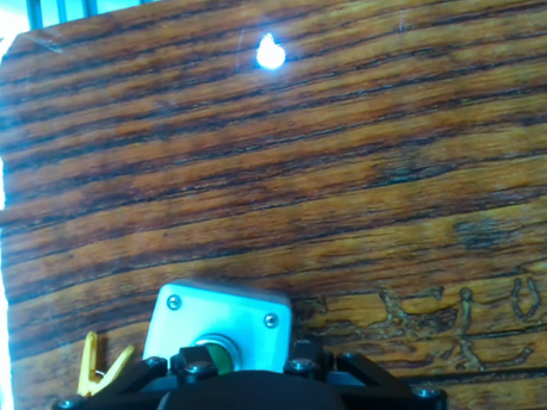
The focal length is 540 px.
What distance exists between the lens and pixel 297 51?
0.369m

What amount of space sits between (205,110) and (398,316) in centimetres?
18.8

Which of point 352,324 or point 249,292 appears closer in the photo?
point 249,292

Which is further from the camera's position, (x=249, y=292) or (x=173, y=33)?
(x=173, y=33)

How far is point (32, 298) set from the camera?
0.362m

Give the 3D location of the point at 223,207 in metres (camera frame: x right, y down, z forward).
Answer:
(-0.034, 0.002, 0.363)

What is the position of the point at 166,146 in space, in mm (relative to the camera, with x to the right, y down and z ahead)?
(-74, -40, 367)

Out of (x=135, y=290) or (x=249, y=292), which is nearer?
(x=249, y=292)

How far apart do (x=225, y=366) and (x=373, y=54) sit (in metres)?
0.227

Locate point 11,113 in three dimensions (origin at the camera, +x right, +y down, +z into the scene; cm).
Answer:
(-18.3, -6.4, 37.3)

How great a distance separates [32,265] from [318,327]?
19.8 centimetres

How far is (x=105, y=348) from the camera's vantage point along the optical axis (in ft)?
1.173

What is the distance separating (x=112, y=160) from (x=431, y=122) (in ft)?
0.714

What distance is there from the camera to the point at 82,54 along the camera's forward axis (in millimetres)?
374

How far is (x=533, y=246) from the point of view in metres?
0.354

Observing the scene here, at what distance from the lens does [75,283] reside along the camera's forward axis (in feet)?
1.188

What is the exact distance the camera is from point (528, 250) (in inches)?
13.91

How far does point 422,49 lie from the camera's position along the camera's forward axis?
366 mm

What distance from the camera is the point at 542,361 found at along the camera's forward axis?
34.7 cm

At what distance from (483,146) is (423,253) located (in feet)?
0.266

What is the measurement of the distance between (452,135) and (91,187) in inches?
9.69
